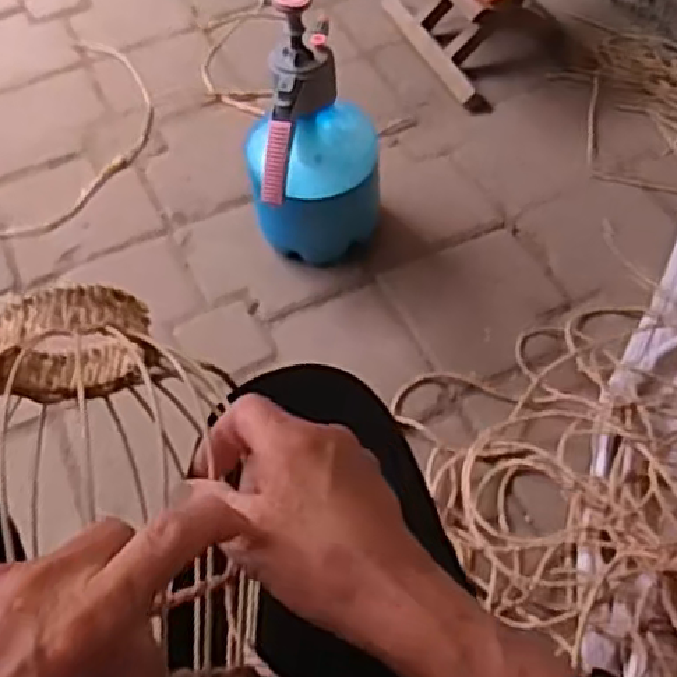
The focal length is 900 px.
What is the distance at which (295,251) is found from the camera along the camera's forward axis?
1.136 m

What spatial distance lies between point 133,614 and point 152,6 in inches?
55.55

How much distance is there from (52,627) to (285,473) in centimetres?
10.7

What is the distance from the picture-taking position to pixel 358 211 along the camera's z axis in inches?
43.90

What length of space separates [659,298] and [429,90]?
1.584 feet

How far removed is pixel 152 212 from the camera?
47.92 inches

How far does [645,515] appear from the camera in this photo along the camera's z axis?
0.929 metres

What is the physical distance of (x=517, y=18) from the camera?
1.423 m

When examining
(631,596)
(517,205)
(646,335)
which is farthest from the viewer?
(517,205)

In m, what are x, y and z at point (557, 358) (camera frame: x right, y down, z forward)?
(0.259, 0.021, 1.080)

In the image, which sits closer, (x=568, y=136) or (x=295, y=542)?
(x=295, y=542)

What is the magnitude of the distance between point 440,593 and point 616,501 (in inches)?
24.77

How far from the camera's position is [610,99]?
1345 millimetres

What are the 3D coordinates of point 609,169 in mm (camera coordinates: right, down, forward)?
(385, -240, 1267)

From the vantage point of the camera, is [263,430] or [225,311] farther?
[225,311]

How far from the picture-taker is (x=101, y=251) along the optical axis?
3.927 ft

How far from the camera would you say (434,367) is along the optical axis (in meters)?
1.065

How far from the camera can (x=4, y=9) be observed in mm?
1526

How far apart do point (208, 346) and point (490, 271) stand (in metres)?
0.367

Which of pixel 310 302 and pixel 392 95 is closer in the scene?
pixel 310 302

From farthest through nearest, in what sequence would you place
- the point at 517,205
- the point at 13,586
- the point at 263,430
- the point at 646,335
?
1. the point at 517,205
2. the point at 646,335
3. the point at 263,430
4. the point at 13,586

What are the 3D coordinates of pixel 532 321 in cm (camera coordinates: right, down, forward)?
(23.8, -2.2, 111.2)

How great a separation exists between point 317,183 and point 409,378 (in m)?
0.251
